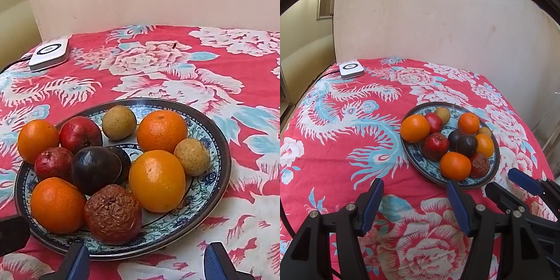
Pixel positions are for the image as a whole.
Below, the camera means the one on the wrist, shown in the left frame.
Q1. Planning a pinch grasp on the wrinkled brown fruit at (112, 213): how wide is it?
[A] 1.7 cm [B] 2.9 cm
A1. [B]

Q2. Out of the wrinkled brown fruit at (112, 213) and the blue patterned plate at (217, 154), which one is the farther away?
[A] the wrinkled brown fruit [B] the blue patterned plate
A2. [B]

